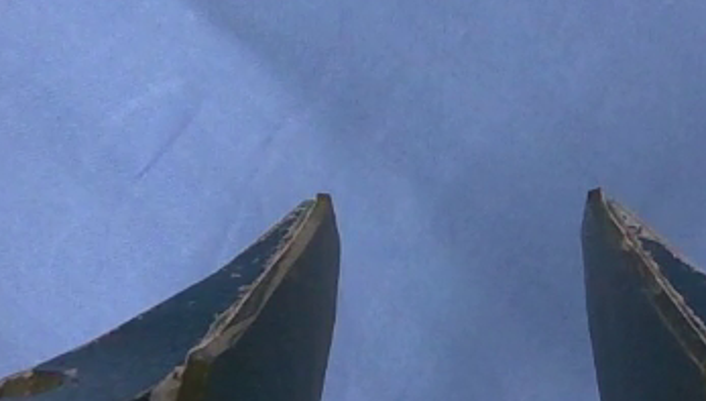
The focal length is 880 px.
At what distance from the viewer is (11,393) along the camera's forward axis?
7.5 cm

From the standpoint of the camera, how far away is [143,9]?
0.21 meters

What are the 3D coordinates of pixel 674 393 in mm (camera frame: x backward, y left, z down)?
(-82, -31, 18)

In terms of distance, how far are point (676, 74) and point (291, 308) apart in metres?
0.15

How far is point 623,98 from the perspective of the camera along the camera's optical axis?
0.710 feet

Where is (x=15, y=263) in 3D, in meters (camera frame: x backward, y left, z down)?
(-0.221, 0.078, 0.014)

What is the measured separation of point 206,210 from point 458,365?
0.07m

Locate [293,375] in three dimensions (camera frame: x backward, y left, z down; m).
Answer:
(-0.113, 0.007, 0.021)

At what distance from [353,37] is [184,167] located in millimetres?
51

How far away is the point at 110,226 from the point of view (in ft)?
0.72

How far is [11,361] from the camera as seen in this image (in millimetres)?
224

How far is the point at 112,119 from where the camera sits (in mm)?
217

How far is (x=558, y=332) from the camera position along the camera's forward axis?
224 mm

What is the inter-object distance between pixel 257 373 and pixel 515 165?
137mm

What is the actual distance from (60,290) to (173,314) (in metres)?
0.13

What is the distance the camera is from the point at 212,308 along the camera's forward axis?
0.10 metres

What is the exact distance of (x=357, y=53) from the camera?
215mm
